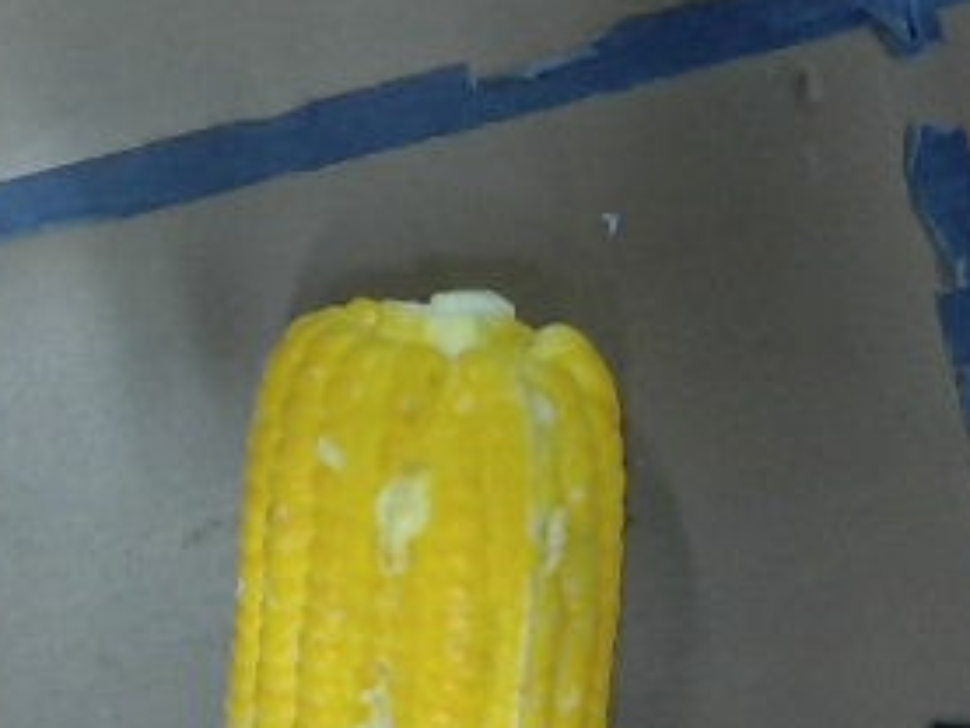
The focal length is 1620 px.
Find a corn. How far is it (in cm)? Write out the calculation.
Position in the image: (435, 481)
Opposite edges: (236, 648), (606, 678)
Size in the image = √((606 − 236)² + (678 − 648)²) = 371 px
True size ≈ 4.8 cm
Depth = focal length × true size ÷ size in the image = 1620 × 4.8 ÷ 371 = 21.0 cm
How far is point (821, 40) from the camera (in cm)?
24.0
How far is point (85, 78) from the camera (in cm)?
24.6
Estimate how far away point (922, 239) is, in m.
0.241
